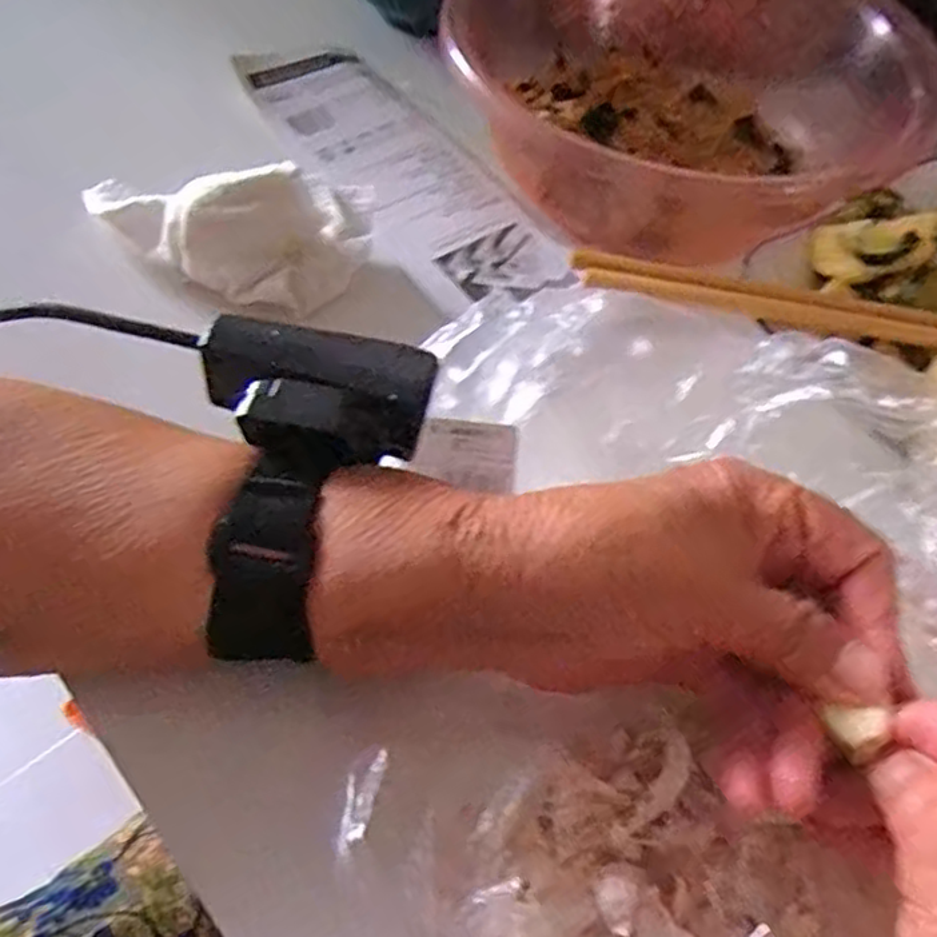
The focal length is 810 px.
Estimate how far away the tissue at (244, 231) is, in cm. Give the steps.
Edges: (101, 223), (371, 194)
Physical span ≈ 11.5 cm
Span in pixels = √((371 - 101)² + (223 - 194)²) = 272 px
Distance = focal length · physical span / span in pixels = 810 · 11.5 / 272 = 34.2 cm
